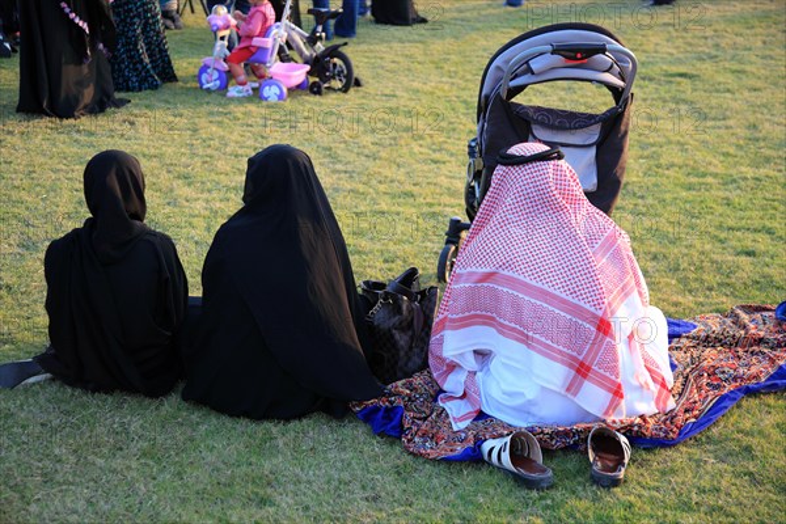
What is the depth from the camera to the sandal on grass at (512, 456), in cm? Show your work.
Opposite edges: (483, 442), (553, 482)
Actual size parallel to the image plane ~ 33.4 cm
Apparent size = sqrt((553 - 483)**2 + (482 - 442)**2) = 81 px
Focal length ~ 840 px
Depth = focal length * actual size / apparent size = 840 * 33.4 / 81 = 346.4 cm
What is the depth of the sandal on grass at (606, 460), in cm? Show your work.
Opposite edges: (606, 426), (606, 487)
Actual size parallel to the image plane ~ 25.7 cm
Apparent size = 487 - 426 = 61 px
Depth = focal length * actual size / apparent size = 840 * 25.7 / 61 = 353.9 cm
